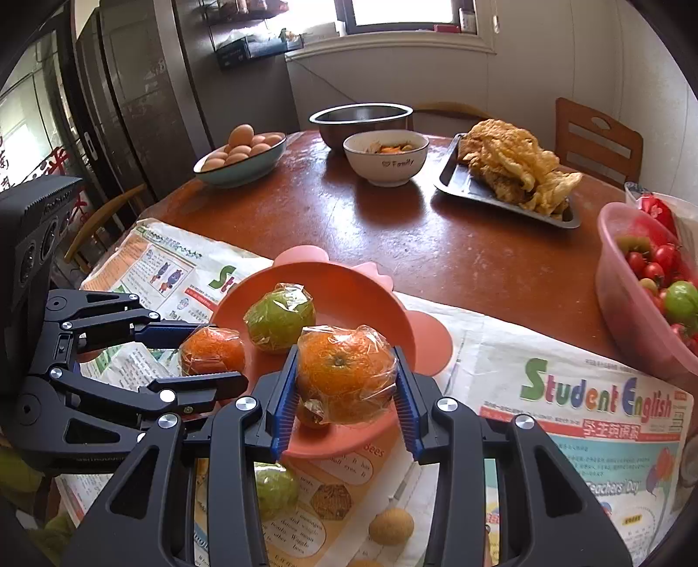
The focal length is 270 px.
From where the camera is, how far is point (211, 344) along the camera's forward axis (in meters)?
0.132

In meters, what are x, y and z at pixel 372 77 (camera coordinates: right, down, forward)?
(0.113, -0.891, 0.876)

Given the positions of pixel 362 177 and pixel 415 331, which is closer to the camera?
pixel 415 331

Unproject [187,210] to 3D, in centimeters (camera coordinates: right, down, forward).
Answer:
(-27.5, -13.5, 39.4)

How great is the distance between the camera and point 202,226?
342 millimetres

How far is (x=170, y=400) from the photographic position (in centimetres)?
9.4

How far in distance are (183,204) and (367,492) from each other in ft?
1.682

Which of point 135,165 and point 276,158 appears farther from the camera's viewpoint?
point 135,165

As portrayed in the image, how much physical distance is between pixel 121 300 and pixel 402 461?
0.206 meters

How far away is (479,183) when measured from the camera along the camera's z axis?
1.062 ft

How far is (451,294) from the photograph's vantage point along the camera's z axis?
0.208m

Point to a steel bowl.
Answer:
(362, 118)

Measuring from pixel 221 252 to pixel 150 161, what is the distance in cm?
98.3

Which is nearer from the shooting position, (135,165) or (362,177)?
(362,177)

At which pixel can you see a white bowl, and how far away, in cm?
[386,157], 28.1 cm

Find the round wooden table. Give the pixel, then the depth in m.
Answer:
[393,236], 0.267 m

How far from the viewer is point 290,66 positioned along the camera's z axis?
89.4cm

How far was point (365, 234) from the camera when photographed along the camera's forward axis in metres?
0.274

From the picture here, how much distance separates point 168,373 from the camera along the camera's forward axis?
0.606ft

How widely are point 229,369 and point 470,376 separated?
0.489 feet
